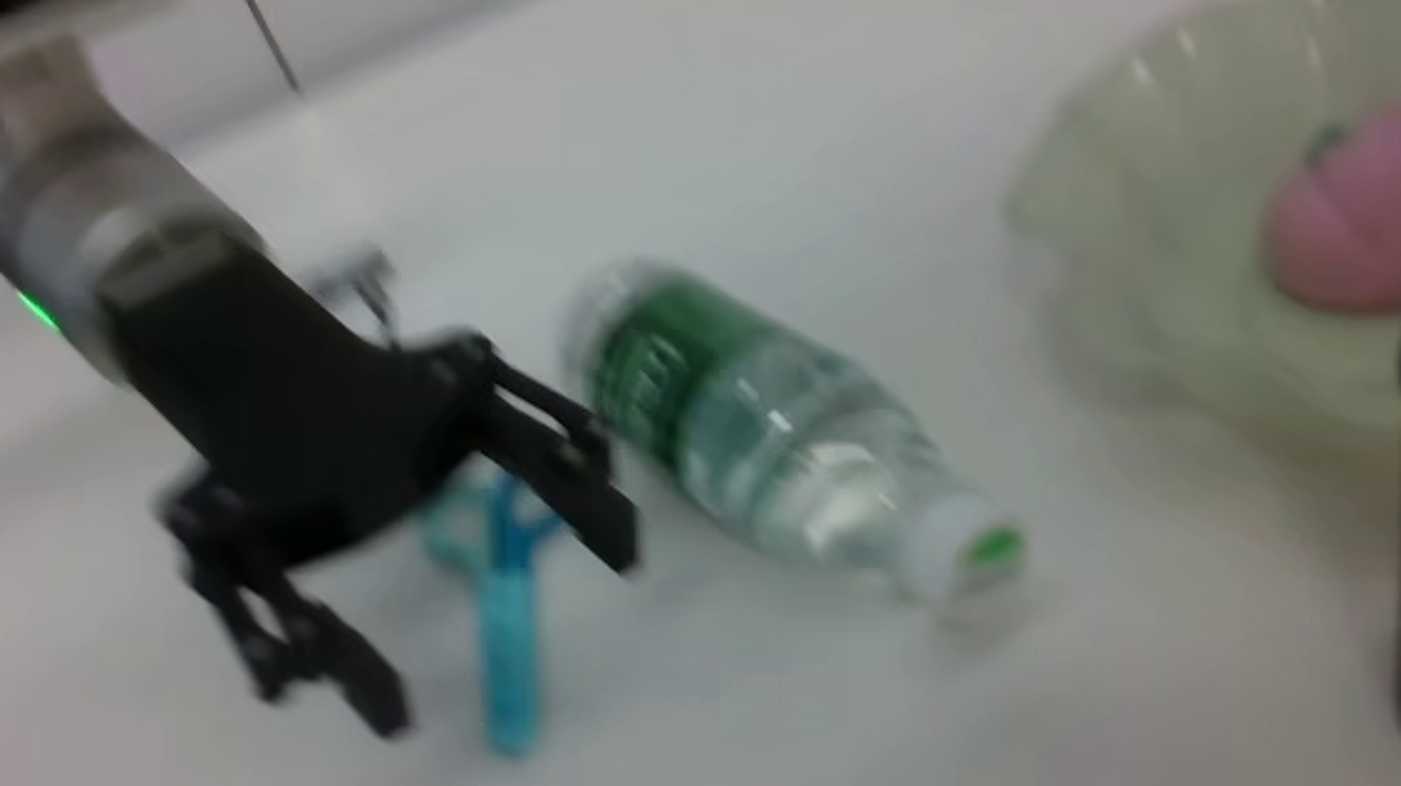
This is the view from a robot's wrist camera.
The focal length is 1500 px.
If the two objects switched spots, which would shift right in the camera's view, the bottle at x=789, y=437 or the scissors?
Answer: The scissors.
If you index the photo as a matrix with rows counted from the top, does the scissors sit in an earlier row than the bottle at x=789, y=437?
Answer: No.
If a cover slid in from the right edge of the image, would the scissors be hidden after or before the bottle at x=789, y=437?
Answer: After.
